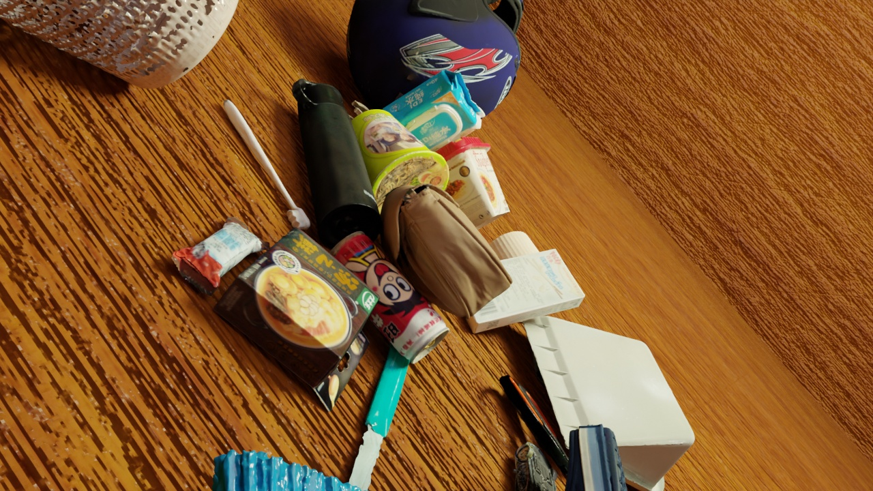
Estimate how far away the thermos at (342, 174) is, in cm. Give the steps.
Edges: (299, 79), (335, 245)
True size across the line of sight ~ 19.6 cm
Size in the image = sqrt((335 - 299)**2 + (245 - 79)**2) = 170 px
Focal length ~ 630 px
Depth = focal length * true size / size in the image = 630 * 19.6 / 170 = 72.6 cm
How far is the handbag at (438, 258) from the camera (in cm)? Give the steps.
Edges: (391, 191), (484, 306)
True size across the line of sight ~ 16.0 cm
Size in the image = sqrt((484 - 391)**2 + (306 - 191)**2) = 148 px
Depth = focal length * true size / size in the image = 630 * 16.0 / 148 = 68.1 cm
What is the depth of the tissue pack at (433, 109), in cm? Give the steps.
Edges: (395, 118), (462, 77)
True size across the line of sight ~ 11.4 cm
Size in the image = sqrt((462 - 395)**2 + (118 - 77)**2) = 79 px
Depth = focal length * true size / size in the image = 630 * 11.4 / 79 = 90.9 cm
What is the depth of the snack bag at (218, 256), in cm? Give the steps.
Edges: (185, 279), (247, 226)
True size across the line of sight ~ 6.8 cm
Size in the image = sqrt((247 - 185)**2 + (279 - 226)**2) = 82 px
Depth = focal length * true size / size in the image = 630 * 6.8 / 82 = 52.2 cm
